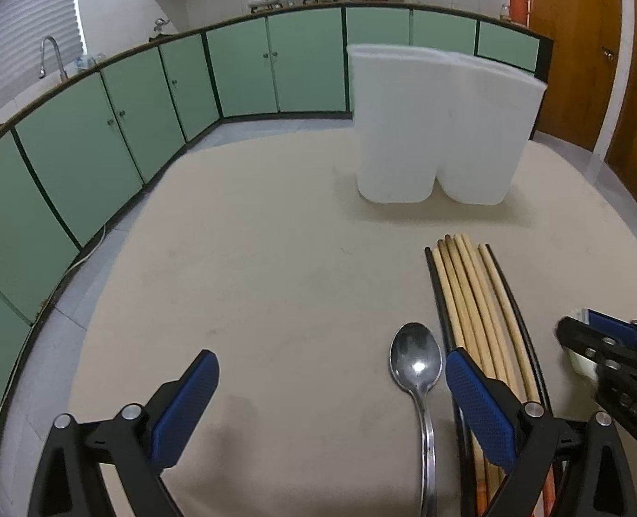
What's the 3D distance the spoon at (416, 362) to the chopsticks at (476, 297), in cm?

Around 6 cm.

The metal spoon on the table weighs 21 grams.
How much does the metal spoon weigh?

The metal spoon weighs 21 grams.

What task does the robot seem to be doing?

Sorting utensils into a holder

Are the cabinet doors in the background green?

Yes, they are

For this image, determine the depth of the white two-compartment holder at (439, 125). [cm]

It's 17 cm away.

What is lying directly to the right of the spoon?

A bunch of chopsticks

